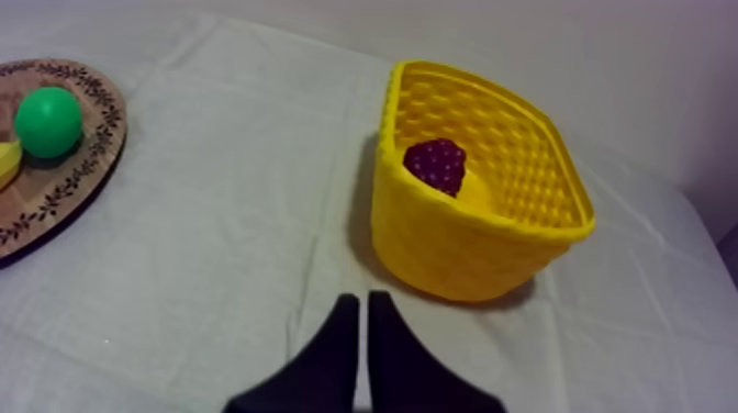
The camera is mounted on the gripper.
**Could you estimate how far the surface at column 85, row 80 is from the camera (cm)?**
About 38.1 cm.

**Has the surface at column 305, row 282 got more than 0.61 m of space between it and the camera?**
No.

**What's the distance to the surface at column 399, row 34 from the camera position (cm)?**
The surface at column 399, row 34 sits about 62.7 cm away.

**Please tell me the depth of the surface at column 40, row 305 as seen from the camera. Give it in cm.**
It's about 22.5 cm away.

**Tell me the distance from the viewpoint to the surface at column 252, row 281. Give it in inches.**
12.1 in or so.

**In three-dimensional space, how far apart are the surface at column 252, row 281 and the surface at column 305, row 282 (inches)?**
About 1.7 in, straight-line.

